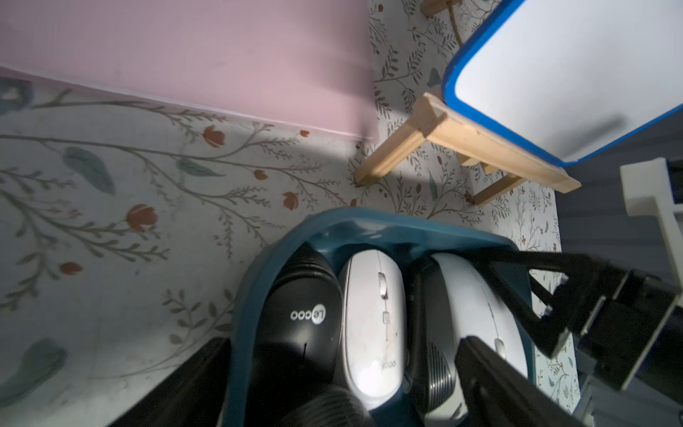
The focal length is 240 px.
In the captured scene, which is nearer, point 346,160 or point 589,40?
point 589,40

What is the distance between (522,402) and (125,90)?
0.586ft

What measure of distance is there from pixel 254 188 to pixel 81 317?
9.2 centimetres

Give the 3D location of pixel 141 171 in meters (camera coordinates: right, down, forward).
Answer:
(-0.097, -0.019, 0.116)

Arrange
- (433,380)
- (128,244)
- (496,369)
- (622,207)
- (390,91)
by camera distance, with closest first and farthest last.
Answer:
(496,369) → (128,244) → (433,380) → (390,91) → (622,207)

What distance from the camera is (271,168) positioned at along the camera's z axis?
15.3 centimetres

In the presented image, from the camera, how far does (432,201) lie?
24.6 centimetres

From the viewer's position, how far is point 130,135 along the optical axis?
115 millimetres

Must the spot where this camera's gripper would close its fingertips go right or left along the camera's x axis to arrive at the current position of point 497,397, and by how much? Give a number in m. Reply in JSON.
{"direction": "right", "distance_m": 0.046}

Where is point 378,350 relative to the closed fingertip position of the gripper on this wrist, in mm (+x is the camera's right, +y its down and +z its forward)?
(20, 19, 33)

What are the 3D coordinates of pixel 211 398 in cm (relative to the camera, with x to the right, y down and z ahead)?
(-4.5, 6.0, 8.3)

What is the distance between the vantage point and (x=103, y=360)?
10.4 cm

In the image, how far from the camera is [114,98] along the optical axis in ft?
0.370

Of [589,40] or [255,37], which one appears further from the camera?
[255,37]

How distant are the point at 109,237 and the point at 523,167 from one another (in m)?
0.248

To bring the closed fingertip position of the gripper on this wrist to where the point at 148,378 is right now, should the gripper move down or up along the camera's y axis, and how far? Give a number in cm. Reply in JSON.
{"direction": "down", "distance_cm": 2.2}

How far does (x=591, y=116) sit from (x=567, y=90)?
2.16 inches

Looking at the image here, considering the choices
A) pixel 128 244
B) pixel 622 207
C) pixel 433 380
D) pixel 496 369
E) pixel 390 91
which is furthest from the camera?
pixel 622 207

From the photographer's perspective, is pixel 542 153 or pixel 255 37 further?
pixel 542 153

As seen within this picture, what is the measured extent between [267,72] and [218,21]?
1.27 inches

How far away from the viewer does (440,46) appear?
0.917 feet

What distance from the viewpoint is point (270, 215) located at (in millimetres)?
151

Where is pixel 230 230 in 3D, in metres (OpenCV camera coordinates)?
(-0.063, 0.009, 0.137)

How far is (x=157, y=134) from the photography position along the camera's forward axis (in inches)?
4.76

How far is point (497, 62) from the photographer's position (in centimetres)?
11.1

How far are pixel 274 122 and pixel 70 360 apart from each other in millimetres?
141

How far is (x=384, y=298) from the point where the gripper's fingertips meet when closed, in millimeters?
52
